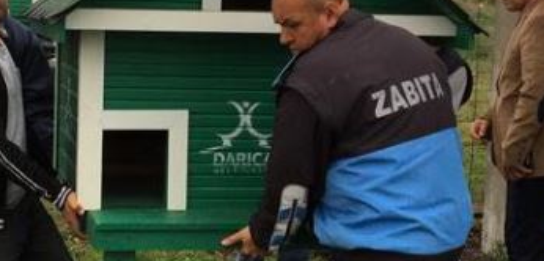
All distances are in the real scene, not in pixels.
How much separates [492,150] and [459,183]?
163 centimetres

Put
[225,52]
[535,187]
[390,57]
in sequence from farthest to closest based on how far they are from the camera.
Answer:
[535,187]
[225,52]
[390,57]

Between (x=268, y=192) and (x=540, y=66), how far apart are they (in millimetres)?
1641

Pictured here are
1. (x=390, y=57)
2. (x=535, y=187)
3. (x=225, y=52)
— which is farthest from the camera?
(x=535, y=187)

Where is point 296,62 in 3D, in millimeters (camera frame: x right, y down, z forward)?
(71, -204, 3082)

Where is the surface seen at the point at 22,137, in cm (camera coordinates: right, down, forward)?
(-84, 3, 340)

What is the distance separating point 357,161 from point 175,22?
0.84 m

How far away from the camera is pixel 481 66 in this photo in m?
14.3

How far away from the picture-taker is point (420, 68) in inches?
121

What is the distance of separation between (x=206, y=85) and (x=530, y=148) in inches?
57.8

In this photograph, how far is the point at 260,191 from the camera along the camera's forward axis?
3718 mm

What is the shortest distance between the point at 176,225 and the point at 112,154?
21.7 inches

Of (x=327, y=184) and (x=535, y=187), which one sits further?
(x=535, y=187)

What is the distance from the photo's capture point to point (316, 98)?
295 centimetres

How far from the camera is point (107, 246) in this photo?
137 inches

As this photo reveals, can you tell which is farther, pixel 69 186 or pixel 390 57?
pixel 69 186

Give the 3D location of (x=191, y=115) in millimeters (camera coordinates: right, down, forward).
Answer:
(-284, -52, 3593)

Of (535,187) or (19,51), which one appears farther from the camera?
(535,187)

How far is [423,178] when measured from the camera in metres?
3.02

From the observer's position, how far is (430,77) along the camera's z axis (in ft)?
10.1

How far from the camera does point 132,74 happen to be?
350cm

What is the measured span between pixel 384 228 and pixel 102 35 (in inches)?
45.4

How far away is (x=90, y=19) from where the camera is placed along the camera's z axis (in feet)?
11.0
